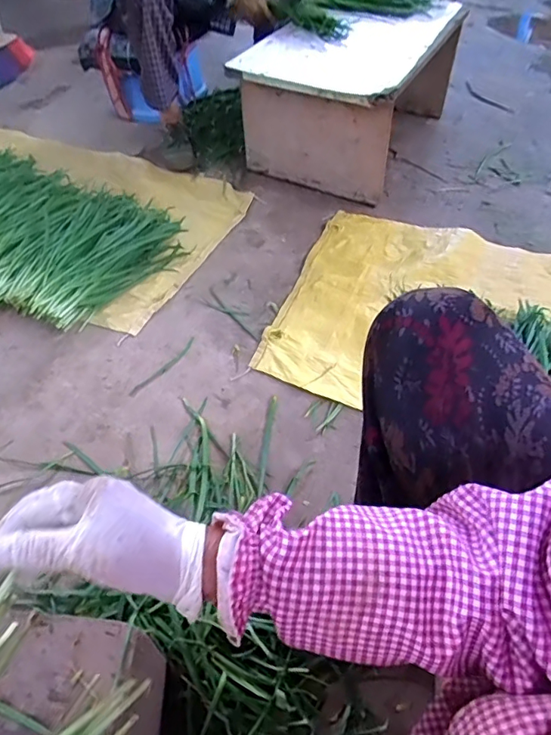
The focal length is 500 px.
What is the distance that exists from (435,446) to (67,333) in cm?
79.5

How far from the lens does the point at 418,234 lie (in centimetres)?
122.1

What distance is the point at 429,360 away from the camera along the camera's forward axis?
0.397m

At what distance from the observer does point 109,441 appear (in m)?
0.824

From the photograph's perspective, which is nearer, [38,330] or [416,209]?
[38,330]

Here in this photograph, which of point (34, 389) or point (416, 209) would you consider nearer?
point (34, 389)

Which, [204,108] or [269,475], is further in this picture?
[204,108]

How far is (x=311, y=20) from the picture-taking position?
3.915 feet

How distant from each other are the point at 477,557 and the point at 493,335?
17.3cm

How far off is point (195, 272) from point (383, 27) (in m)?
0.768

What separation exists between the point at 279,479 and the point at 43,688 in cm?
43.3

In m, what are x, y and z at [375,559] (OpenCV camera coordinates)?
(0.061, 0.117, 0.305)

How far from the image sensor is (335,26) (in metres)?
1.191

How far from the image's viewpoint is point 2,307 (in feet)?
3.314

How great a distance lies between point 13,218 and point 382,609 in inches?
43.81

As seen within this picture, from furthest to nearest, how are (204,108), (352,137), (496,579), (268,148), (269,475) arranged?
(204,108)
(268,148)
(352,137)
(269,475)
(496,579)

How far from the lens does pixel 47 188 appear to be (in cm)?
117.6

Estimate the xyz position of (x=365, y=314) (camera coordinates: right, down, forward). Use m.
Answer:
(0.178, -0.105, 0.994)

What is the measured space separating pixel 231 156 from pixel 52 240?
22.62 inches

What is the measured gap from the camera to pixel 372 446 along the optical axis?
1.487 ft

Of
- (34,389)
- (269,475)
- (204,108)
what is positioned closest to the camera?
(269,475)

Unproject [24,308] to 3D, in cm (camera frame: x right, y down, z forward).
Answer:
(-50.1, -11.8, 98.1)

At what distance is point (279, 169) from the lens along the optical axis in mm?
1303
